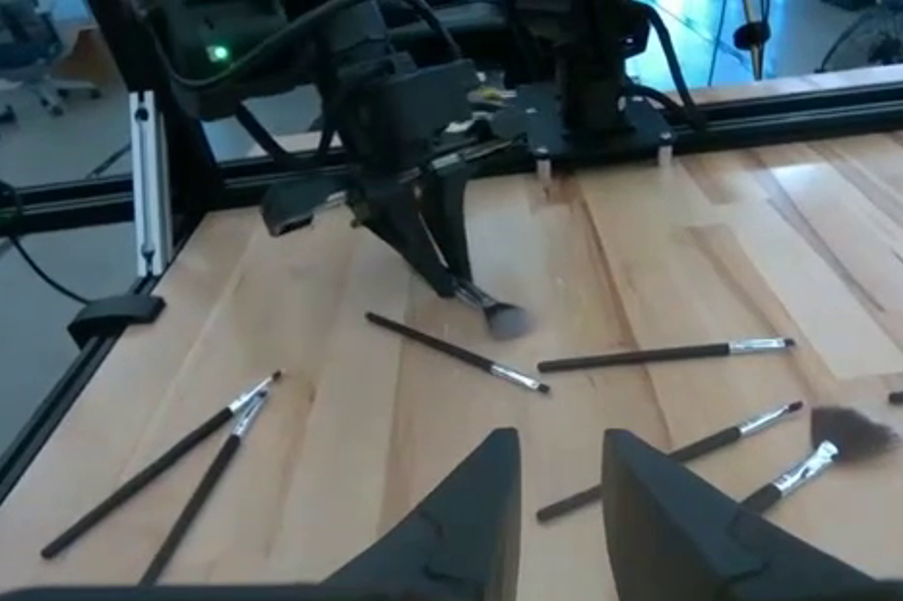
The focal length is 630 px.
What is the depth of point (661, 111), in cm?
57.7
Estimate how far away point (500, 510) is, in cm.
7.4
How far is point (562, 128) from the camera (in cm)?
56.5
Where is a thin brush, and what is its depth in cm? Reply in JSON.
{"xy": [729, 435], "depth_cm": 29.6}
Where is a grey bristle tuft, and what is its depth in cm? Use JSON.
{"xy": [841, 425], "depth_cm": 29.6}
